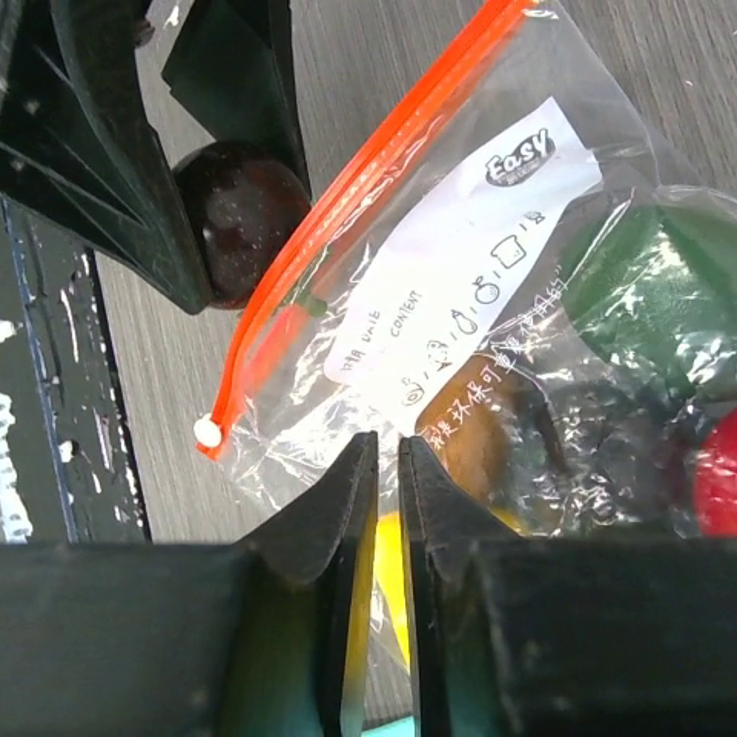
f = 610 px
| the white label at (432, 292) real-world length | 125 millimetres |
